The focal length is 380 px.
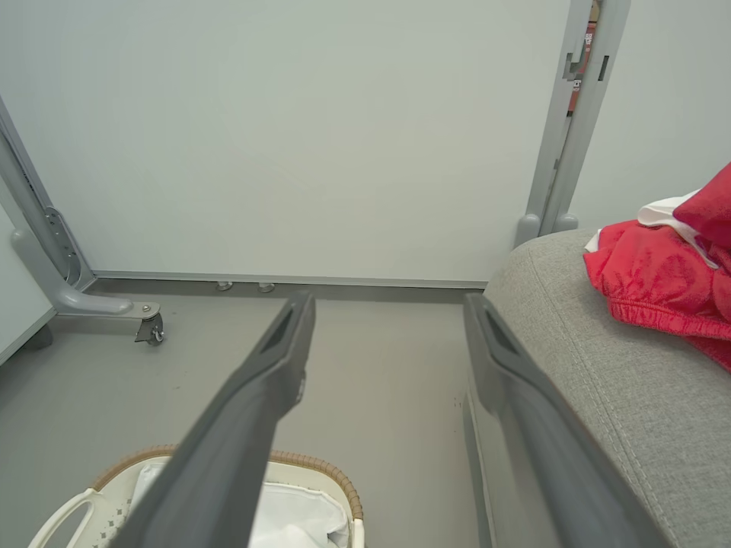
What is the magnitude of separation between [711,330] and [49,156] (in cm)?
99.8

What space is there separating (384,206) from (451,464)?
45.1 centimetres

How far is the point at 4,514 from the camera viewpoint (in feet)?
1.672

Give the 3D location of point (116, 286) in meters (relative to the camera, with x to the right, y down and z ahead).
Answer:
(-0.628, 0.032, 0.947)

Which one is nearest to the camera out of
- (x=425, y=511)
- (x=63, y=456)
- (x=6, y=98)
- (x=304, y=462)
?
(x=304, y=462)

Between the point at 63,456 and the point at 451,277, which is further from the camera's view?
the point at 451,277

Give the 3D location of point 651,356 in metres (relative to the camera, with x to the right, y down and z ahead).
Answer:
(0.208, 0.060, 0.263)

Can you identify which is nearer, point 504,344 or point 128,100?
point 504,344

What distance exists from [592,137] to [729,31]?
0.227 meters

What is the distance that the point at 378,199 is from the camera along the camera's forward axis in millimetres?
706

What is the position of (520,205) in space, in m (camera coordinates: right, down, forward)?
(0.288, -0.127, 0.687)

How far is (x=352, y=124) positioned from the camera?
63.5cm

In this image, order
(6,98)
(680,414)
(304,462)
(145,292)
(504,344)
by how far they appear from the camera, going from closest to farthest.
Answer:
(504,344) → (680,414) → (304,462) → (6,98) → (145,292)

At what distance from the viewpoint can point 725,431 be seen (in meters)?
0.209

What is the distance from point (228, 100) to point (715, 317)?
689mm

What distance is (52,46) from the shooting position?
597mm

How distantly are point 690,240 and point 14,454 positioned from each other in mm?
924

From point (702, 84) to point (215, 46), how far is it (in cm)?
76.5

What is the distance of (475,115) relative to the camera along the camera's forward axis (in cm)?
60.9

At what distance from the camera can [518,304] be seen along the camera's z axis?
38.3 centimetres

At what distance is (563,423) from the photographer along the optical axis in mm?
66

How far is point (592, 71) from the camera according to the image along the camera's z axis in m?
0.559

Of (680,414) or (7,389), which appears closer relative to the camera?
(680,414)
